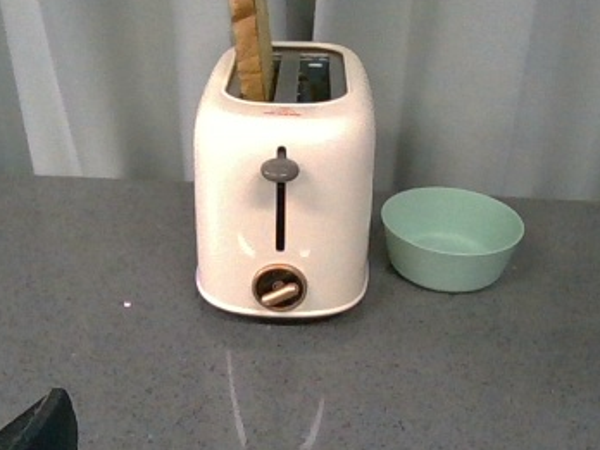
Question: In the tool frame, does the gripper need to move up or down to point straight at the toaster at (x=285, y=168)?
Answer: down

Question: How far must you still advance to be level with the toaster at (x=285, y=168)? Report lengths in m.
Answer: 0.336 m

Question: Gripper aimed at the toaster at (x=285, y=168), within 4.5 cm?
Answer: no

